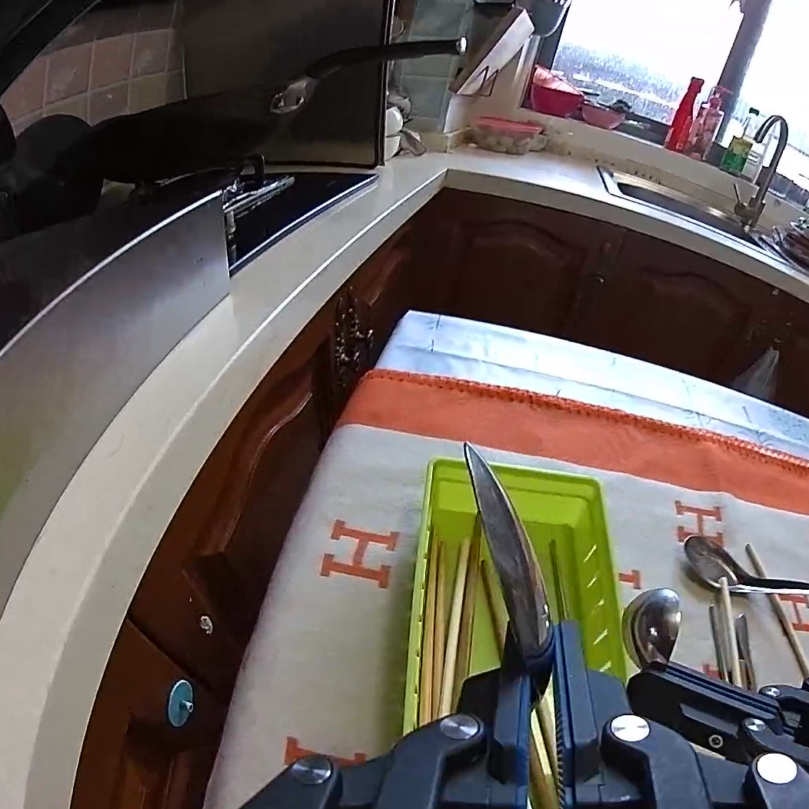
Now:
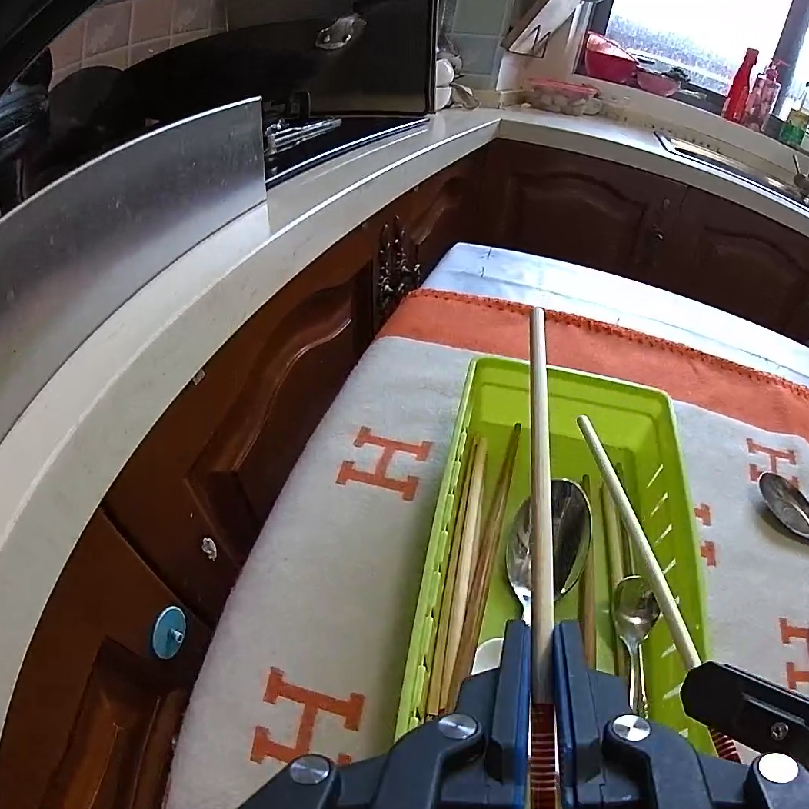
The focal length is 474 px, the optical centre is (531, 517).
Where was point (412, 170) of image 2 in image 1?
[365, 243]
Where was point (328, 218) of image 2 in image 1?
[291, 314]
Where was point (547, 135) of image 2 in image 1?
[492, 183]
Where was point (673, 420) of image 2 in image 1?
[604, 500]
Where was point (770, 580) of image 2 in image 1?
[695, 632]
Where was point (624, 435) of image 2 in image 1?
[563, 515]
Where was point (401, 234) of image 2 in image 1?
[354, 303]
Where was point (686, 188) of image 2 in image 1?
[626, 232]
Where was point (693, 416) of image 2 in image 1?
[625, 485]
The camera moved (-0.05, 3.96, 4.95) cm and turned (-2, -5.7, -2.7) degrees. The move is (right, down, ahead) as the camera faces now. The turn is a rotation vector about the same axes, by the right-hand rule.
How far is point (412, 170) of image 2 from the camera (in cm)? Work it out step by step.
Same point in image 1: (365, 243)
Lens distortion: too large to triangulate
Depth by eye ≈ 36.8 cm
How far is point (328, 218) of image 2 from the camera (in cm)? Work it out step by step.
Same point in image 1: (291, 314)
Lens distortion: too large to triangulate
Depth by eye ≈ 26.5 cm
